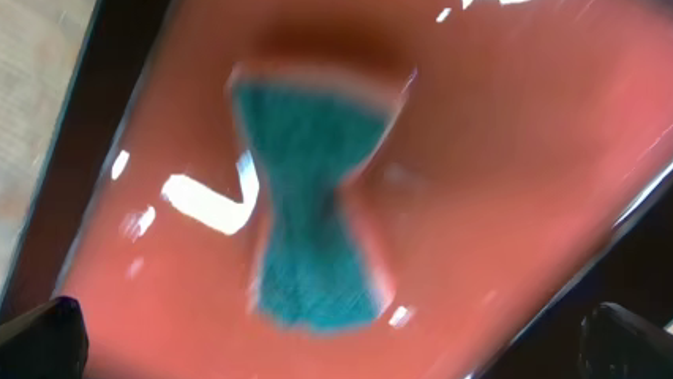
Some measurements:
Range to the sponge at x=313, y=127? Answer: About 15.1 cm
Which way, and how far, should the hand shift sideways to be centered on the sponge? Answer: Left: 0.6 cm
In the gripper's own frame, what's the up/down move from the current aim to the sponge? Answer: Up: 1.0 cm
